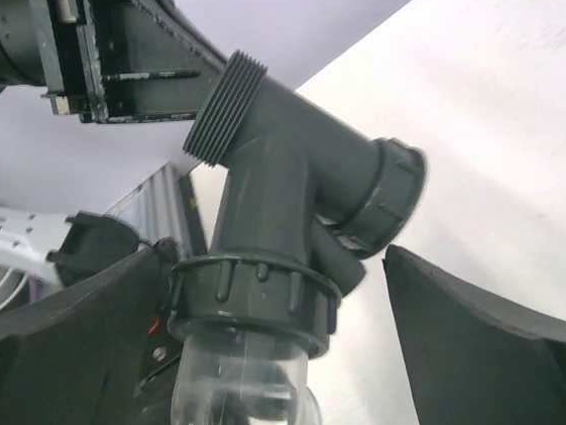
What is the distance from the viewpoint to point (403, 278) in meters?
0.130

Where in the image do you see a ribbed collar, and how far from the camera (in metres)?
(252,295), 0.128 metres

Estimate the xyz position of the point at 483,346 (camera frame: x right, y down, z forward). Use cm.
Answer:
(4.1, 2.7, 8.0)

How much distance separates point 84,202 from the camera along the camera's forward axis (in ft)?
2.449

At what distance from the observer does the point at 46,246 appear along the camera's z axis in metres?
0.393

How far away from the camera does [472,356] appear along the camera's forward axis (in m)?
0.085

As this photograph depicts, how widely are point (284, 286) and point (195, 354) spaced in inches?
1.49

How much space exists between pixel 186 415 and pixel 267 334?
0.038 m

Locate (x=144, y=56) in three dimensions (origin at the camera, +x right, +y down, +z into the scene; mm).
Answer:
(-72, -82, 203)

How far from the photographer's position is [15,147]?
0.642 metres

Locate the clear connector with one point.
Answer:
(241,391)

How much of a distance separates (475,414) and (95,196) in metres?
0.776

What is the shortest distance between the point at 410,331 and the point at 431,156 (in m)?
0.325

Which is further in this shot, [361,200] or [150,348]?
[150,348]

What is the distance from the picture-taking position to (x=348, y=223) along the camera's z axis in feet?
0.631

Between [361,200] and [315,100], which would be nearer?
[361,200]

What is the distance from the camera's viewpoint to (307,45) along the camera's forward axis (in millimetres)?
695

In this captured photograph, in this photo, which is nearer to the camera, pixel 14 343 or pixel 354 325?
pixel 14 343

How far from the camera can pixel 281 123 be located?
0.592 ft
